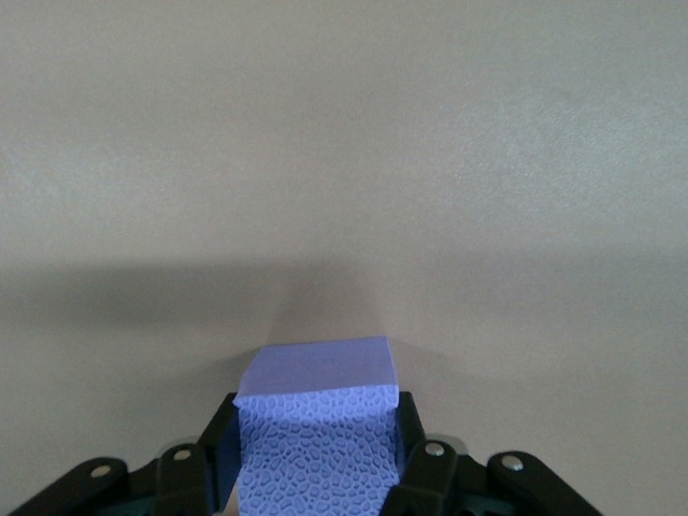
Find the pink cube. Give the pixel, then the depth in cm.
No pink cube in view, so I can't say.
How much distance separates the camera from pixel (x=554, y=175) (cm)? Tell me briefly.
Maybe 18.6 centimeters.
